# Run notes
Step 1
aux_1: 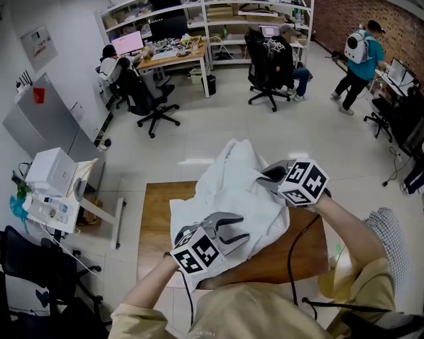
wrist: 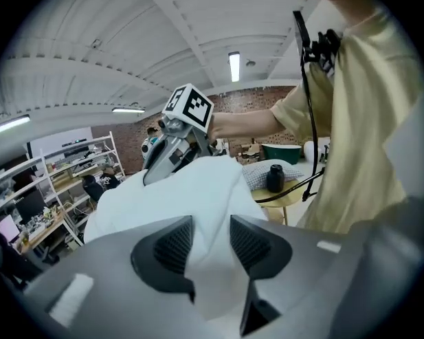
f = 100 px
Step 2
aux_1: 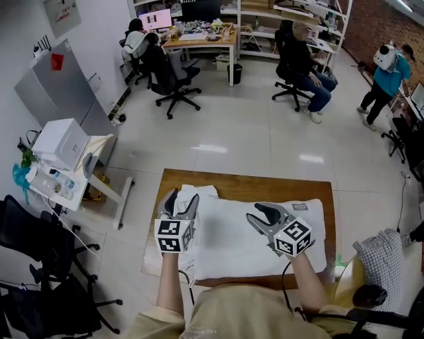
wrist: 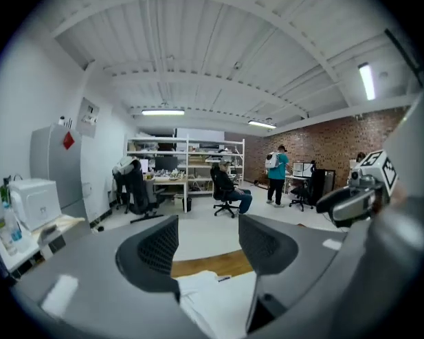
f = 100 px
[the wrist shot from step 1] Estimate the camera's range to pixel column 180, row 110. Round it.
about 13 centimeters
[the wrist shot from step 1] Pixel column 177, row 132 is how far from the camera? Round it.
about 15 centimeters
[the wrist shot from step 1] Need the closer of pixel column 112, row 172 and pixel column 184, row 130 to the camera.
pixel column 184, row 130
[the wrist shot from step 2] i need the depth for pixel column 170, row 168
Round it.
about 226 centimeters
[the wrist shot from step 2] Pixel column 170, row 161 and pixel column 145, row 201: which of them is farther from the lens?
pixel column 170, row 161
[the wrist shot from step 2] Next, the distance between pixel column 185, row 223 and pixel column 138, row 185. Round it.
about 98 centimeters
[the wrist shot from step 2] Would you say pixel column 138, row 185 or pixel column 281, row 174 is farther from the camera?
pixel column 281, row 174
